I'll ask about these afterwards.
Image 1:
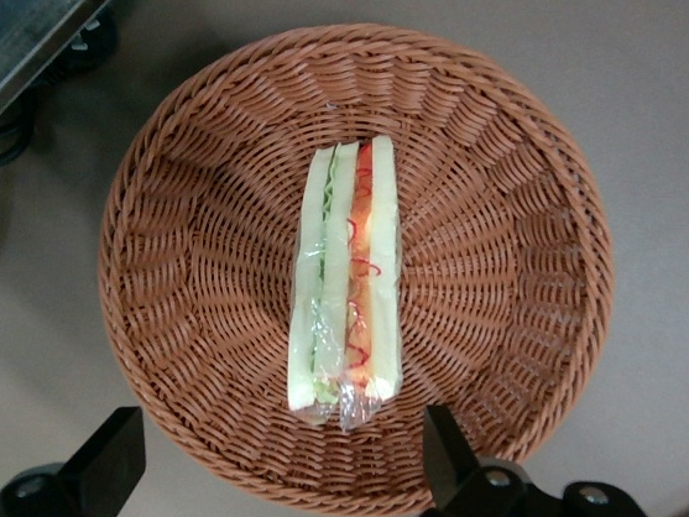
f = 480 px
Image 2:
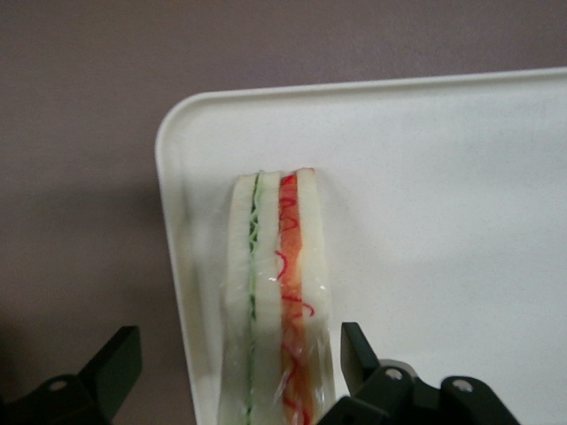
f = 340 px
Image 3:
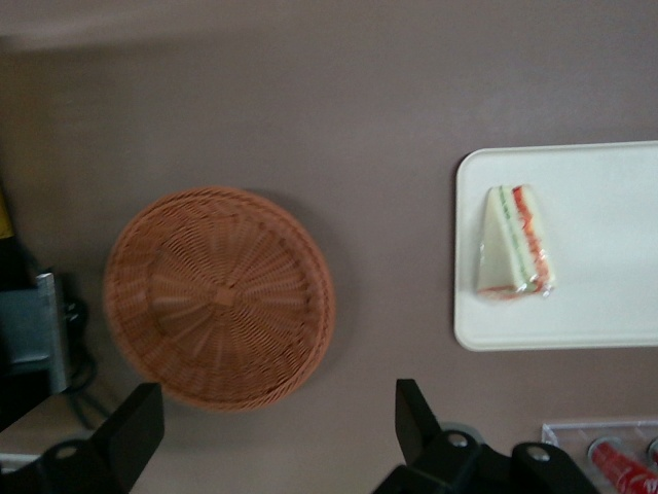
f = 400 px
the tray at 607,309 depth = 53 cm
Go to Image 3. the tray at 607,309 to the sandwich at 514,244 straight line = 16 cm
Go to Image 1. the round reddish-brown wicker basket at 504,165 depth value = 28 cm
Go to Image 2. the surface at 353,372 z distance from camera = 13 cm
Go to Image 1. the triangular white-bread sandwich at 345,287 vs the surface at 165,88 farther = the surface at 165,88
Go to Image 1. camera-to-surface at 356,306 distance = 22 cm
